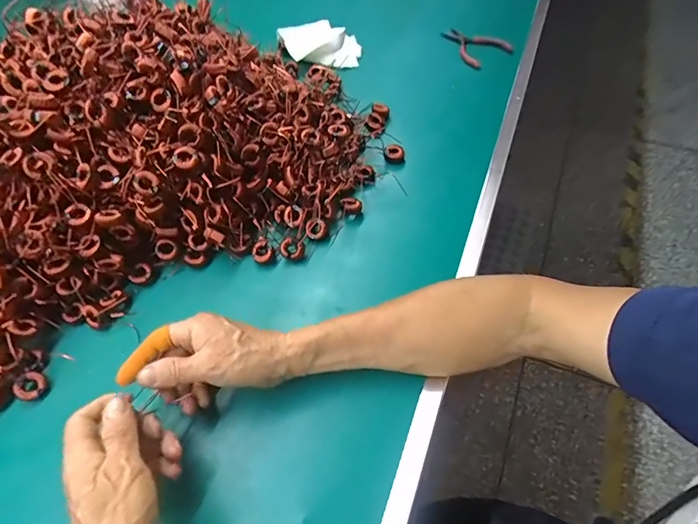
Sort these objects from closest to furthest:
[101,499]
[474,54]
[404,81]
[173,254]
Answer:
[101,499] < [173,254] < [474,54] < [404,81]

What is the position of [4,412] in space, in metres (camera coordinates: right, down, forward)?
(-0.328, 0.143, 0.421)

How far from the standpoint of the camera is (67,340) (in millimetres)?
466

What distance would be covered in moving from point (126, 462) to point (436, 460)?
2.732 feet

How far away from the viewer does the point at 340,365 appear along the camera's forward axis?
39.2cm

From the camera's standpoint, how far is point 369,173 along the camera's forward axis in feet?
1.85

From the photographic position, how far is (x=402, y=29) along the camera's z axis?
3.442 ft

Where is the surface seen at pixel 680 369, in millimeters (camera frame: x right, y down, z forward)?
(210, 68, 281)

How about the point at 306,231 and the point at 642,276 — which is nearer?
the point at 306,231

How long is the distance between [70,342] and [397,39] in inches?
38.19

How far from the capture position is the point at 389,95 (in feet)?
2.98

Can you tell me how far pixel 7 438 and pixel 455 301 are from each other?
0.43 m

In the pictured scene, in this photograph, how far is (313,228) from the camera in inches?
20.26

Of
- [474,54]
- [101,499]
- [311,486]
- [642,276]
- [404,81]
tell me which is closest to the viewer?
[101,499]

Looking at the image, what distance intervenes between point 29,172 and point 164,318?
0.19 metres

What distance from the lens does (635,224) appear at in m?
1.36

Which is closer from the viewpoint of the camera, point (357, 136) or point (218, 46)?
point (218, 46)

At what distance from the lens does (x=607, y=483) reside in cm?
97.1

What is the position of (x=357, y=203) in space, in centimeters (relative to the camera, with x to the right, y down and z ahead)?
(1.1, -7.0, 52.8)

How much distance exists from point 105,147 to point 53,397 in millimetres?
254

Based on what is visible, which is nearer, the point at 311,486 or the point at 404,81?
the point at 311,486

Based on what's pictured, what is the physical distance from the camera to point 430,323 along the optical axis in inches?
15.26

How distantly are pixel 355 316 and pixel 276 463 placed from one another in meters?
0.14
